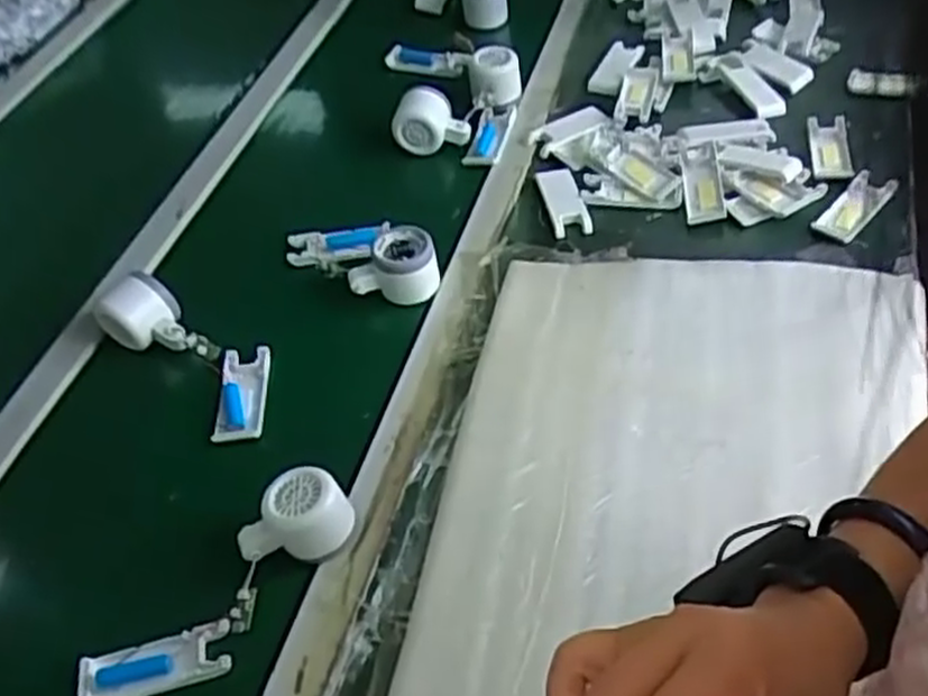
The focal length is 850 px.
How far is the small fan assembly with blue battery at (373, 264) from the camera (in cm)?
82.6
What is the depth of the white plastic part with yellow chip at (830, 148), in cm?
93.5
